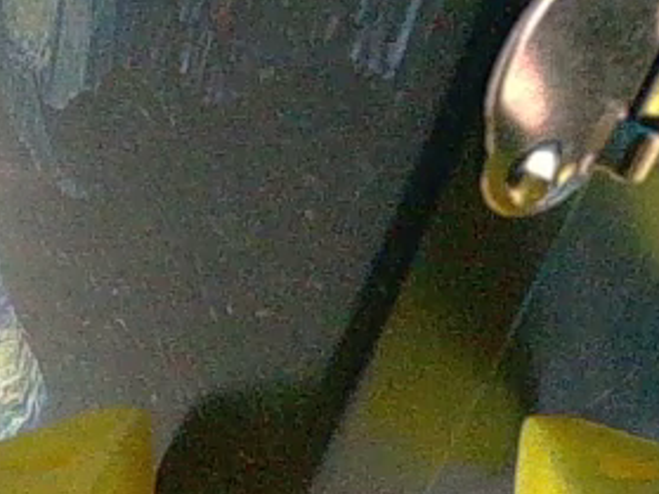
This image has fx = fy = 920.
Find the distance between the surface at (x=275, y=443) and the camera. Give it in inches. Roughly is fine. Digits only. 3
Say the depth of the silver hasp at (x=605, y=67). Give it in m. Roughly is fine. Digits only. 0.07
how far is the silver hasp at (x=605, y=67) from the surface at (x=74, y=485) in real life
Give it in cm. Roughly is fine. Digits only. 5
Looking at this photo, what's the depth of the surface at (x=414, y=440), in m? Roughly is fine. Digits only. 0.08
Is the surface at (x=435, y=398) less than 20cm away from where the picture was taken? yes
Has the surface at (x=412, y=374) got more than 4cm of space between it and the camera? yes
